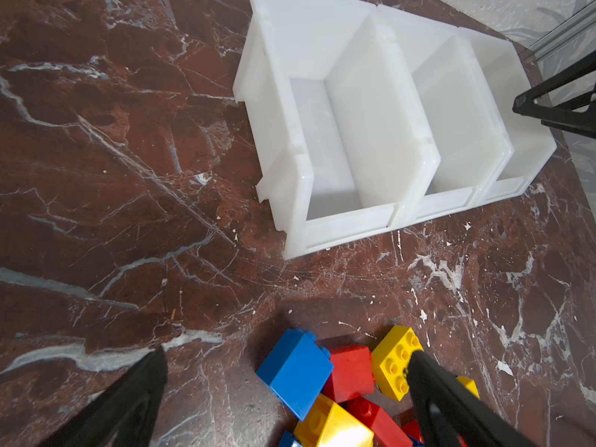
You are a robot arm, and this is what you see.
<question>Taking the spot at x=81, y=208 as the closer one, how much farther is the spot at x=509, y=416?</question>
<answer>That's about 128 mm.</answer>
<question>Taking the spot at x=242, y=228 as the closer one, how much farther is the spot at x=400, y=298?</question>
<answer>That's about 56 mm.</answer>
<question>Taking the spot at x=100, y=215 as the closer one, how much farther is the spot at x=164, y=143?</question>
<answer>That's about 30 mm.</answer>
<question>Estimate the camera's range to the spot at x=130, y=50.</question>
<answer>Around 199 mm.</answer>
